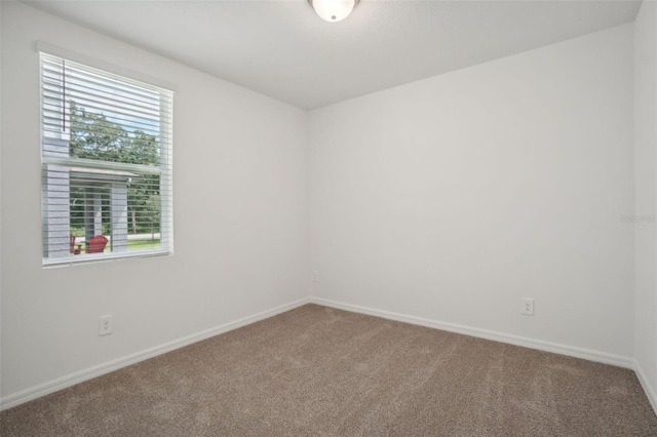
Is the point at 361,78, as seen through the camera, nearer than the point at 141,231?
No

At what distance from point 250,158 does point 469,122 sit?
83.3 inches

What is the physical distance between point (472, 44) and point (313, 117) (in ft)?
6.53

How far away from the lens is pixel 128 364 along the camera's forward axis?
93.7 inches

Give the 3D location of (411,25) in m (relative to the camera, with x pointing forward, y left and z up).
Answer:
(2.21, -0.56, 1.32)

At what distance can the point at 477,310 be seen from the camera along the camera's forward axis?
2859 millimetres

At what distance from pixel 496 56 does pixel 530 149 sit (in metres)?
0.82

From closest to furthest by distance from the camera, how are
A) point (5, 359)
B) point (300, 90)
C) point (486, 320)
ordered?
point (5, 359) → point (486, 320) → point (300, 90)

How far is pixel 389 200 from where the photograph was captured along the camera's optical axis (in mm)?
3373

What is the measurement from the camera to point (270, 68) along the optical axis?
2818mm

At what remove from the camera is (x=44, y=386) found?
2002mm

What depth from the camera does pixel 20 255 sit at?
1.92m

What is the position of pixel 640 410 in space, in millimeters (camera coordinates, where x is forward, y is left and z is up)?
(1780, -1716, -1060)

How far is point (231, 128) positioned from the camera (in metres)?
3.13

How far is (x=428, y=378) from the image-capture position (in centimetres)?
216

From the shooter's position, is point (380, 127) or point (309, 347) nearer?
point (309, 347)

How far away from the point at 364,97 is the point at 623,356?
3.09 m

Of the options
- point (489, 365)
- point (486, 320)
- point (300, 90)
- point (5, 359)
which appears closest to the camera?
point (5, 359)

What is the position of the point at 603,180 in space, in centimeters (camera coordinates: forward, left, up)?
(231, -196, 28)

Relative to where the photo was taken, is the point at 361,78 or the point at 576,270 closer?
the point at 576,270

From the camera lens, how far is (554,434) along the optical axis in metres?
1.61

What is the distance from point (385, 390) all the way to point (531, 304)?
145cm

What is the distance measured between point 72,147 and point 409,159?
2.73 metres
